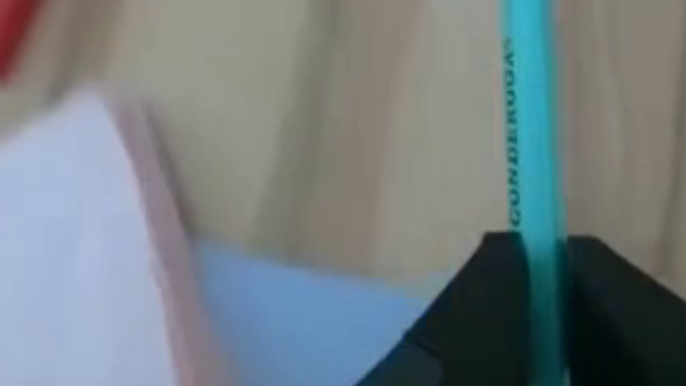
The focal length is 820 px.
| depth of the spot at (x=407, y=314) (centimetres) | 14.0 |
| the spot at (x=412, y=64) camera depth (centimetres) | 15.1 |
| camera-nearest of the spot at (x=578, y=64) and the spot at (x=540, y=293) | spot at (x=540, y=293) |
